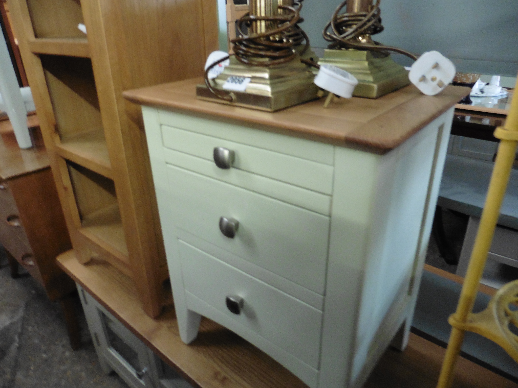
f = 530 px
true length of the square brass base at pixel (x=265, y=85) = 7in
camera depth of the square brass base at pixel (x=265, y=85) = 30in
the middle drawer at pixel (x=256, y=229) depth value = 33in
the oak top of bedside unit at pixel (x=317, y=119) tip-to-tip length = 18in
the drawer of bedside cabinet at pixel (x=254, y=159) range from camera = 31in
